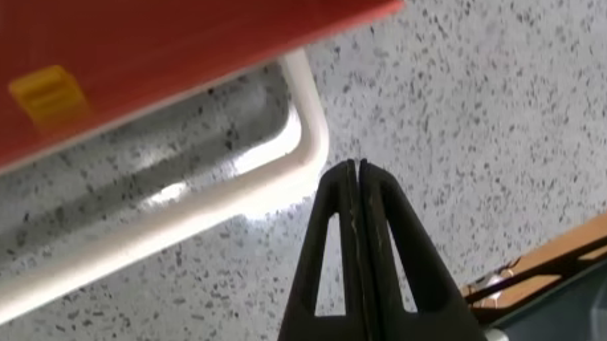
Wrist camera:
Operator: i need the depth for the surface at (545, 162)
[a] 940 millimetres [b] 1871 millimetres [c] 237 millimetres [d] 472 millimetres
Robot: c
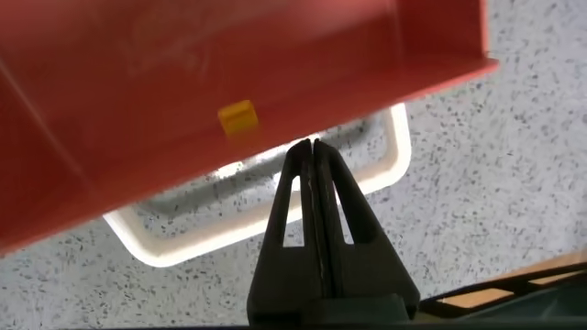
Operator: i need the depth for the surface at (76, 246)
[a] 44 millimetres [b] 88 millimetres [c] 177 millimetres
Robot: c
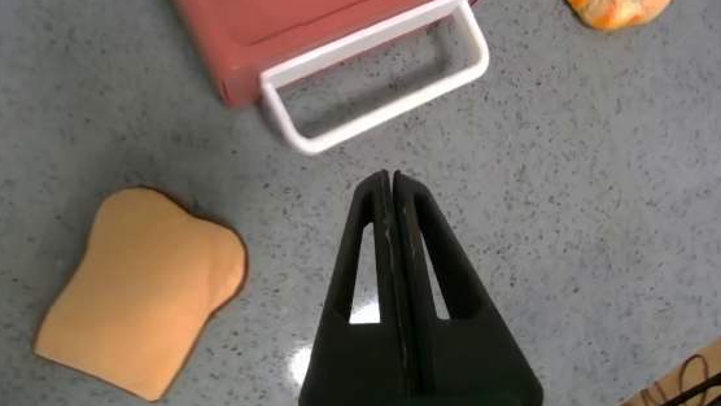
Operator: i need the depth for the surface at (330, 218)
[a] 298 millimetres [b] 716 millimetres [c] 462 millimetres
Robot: a
